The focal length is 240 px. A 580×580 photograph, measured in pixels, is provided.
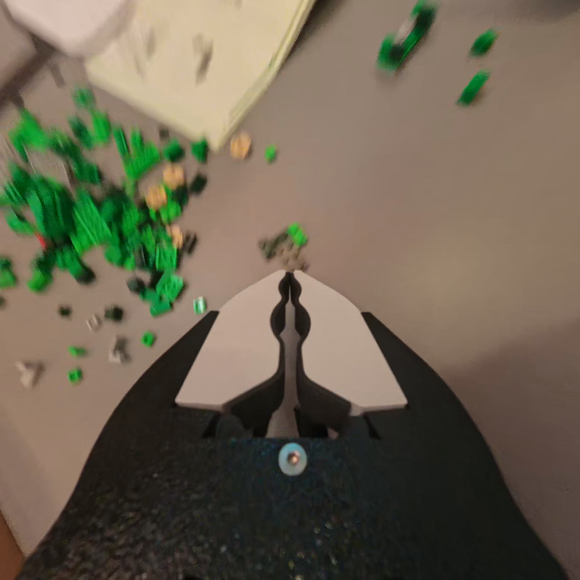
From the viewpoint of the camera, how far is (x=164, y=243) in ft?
0.601

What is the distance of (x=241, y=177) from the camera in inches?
7.49

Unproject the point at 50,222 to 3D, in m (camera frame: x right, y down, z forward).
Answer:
(-0.185, -0.052, 0.188)

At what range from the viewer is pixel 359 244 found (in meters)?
0.166

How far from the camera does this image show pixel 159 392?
6.6 centimetres

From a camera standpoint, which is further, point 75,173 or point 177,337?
point 75,173

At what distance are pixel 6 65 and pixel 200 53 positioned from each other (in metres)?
0.225

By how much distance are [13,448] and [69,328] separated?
0.298 ft

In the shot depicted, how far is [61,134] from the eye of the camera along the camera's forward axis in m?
0.220

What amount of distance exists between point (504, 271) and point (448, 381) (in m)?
0.076

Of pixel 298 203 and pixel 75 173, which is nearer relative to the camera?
pixel 298 203

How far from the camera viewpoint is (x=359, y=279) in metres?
0.162

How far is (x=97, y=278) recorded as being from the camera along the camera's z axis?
193 mm

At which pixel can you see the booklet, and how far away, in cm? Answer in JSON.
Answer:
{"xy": [194, 62], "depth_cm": 21.6}

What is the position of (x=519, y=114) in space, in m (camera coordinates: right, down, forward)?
(0.155, -0.119, 0.165)

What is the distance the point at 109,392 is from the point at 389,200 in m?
0.240

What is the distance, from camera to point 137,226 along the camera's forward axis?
0.191 metres

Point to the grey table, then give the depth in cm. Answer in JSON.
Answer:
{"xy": [407, 219], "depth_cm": 16.4}

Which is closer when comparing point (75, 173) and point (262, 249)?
point (262, 249)
